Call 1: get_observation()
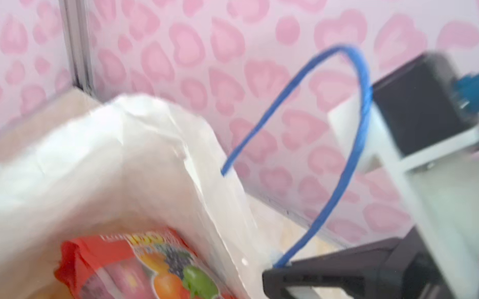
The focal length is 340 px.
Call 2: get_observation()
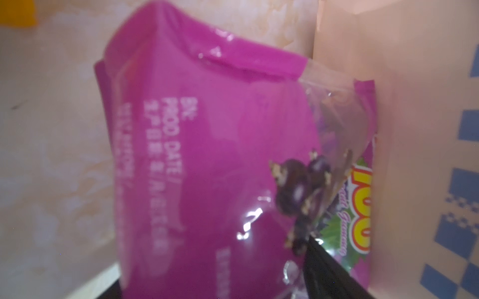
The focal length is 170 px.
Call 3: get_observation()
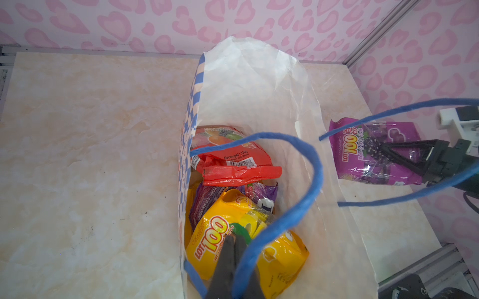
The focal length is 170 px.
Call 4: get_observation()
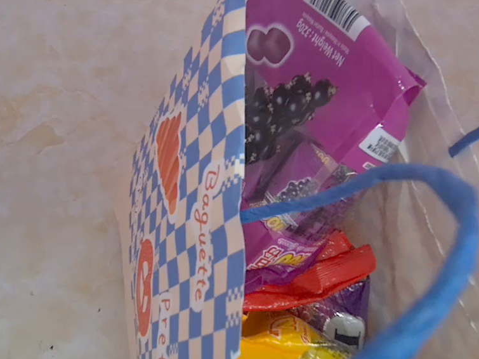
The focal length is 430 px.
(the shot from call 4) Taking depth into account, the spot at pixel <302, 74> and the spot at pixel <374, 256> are 13.2 cm apart.
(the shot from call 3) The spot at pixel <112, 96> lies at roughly 43.0 cm from the camera.
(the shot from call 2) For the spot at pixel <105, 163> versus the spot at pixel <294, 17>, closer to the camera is the spot at pixel <105, 163>.
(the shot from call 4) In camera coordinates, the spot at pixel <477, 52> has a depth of 64.0 cm.
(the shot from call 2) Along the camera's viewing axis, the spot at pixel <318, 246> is 8.0 cm out.
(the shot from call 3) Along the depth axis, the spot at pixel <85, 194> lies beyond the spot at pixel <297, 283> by 11.1 cm.
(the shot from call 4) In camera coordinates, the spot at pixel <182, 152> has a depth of 21.5 cm.
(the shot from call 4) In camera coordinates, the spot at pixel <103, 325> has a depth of 38.4 cm.
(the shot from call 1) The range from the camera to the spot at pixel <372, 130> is 14.9 cm.
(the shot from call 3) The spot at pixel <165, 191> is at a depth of 38.3 cm.
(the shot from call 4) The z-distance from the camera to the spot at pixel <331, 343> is 27.4 cm.
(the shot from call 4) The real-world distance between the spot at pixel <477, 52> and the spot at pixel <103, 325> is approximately 62.3 cm.
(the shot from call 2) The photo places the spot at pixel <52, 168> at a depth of 7.7 cm.
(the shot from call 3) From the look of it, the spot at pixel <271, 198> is 28.6 cm from the camera.
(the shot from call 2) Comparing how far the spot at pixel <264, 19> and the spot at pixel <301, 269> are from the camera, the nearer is the spot at pixel <301, 269>.
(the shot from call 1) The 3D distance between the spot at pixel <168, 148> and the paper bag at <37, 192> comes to 10.5 cm.
